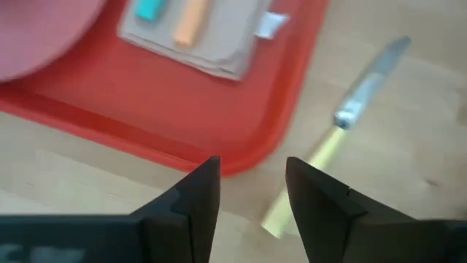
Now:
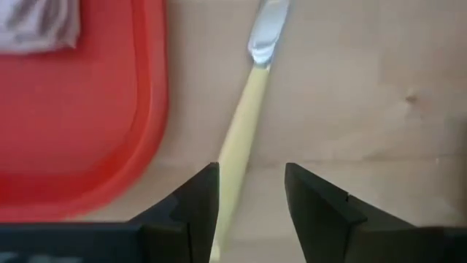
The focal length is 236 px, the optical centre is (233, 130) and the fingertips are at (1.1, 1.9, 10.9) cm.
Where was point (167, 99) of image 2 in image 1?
[283, 129]
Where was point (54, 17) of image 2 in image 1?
[245, 67]
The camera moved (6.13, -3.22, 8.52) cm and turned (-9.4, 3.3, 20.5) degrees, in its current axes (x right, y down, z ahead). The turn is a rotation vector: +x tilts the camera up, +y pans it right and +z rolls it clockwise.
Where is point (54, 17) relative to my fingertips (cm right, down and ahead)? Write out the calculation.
In image 1: (245, 67)
Lens distortion: small
Corrected for the turn = (245, 67) rotated by (9.4, -3.3, -20.5) degrees = (201, 26)
Shift in x = 201 - 54 = 147 px
Pixels from centre = 201 - 233 = -32 px
Depth = (focal length * move right - pixels from centre * move ahead) / shift = (236 * 6.13 - (-32) * 8.52) / 147 = (1446.68 - (-272.64)) / 147 = 1719.32 / 147 = 11.7 cm
Right of the camera: about -9.0 cm
Down from the camera: about -5.7 cm
Offset = (right, down, depth) - fingertips = (-9.0, -5.7, 11.7) - (1.1, 1.9, 10.9) = (-10.1, -7.6, 0.8) cm
Between the fingers? no
